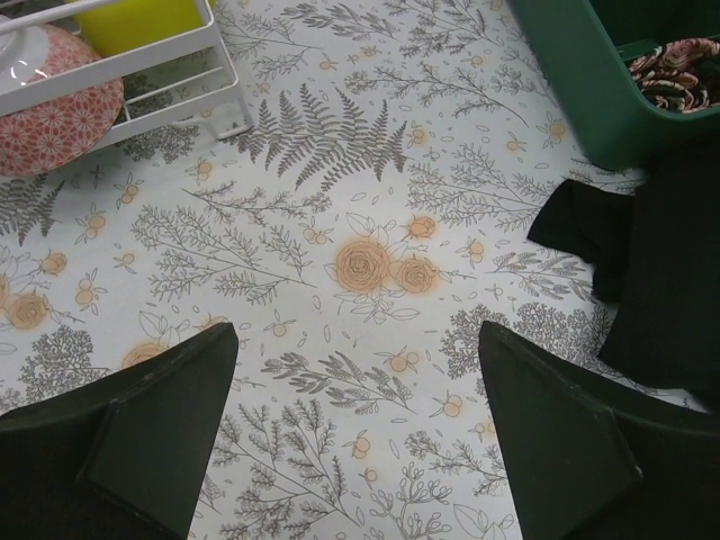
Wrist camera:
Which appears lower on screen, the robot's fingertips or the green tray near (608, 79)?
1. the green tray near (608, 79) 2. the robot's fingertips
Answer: 2
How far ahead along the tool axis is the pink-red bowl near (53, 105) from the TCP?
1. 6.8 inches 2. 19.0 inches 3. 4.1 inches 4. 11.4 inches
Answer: 1
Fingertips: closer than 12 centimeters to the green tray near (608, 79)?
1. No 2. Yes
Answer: 1
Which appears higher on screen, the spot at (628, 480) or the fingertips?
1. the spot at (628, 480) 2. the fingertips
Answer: 2
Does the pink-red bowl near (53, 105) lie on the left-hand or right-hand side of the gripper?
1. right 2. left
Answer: 2
